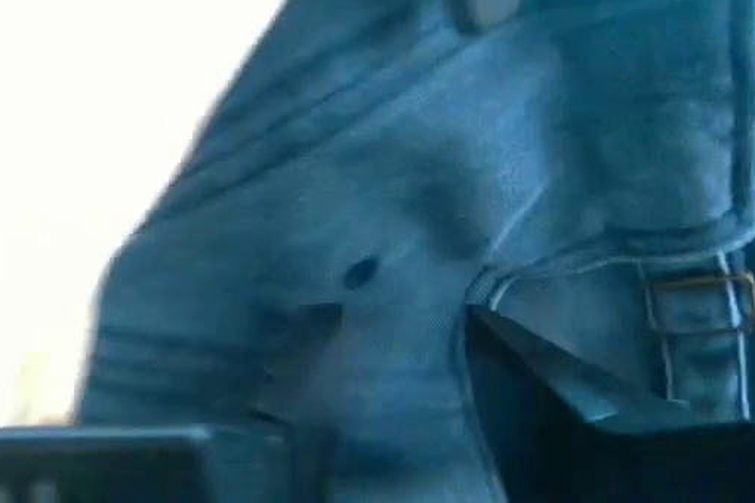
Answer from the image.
Determine the vertical component, in the gripper camera image, of the denim seen at (428, 164)'s offset from the gripper's pointing line. Measure in cm. Use a full sentence. Answer: From the hand camera's perspective, the denim seen at (428, 164) is offset from the gripper centerline by 3.1 cm up.
How far ahead of the fingertips is the denim seen at (428, 164), measured along the gripper's pointing direction? Measure in cm. Use a full sentence. Answer: Measured along the approach axis, the fingertips are short of the denim seen at (428, 164) by 2.5 cm.
How far do I shift left or right to line up with the denim seen at (428, 164)? Measure in cm. Use a full sentence. Answer: Measured left/right from the fingertips, the denim seen at (428, 164) sits 0.5 cm to the right.
